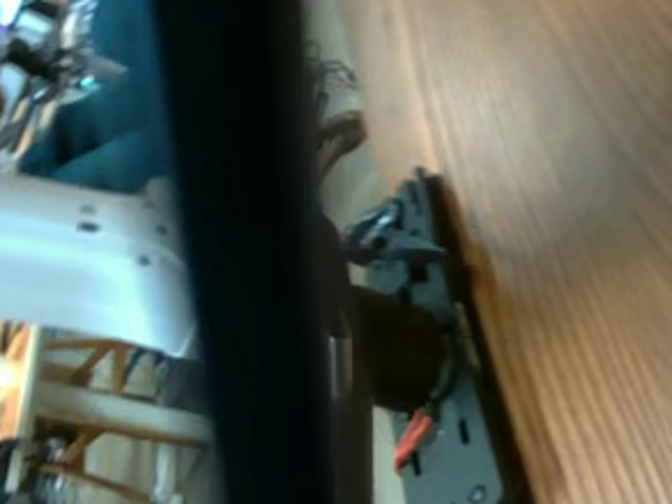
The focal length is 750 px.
Comparing the spot at pixel (x=638, y=19) with the spot at pixel (x=380, y=226), the nearer to the camera is the spot at pixel (x=638, y=19).
The z-distance from the camera to the spot at pixel (x=541, y=330) is 0.41 m.
The depth at the spot at pixel (x=663, y=130) is 0.39 m.
From where the picture was taken, the spot at pixel (x=26, y=500) is about 1.52 m away.
The camera sees the spot at pixel (x=627, y=339) at a depth of 0.36 m.
In camera coordinates, the spot at pixel (x=380, y=373) has a depth of 0.40 m.
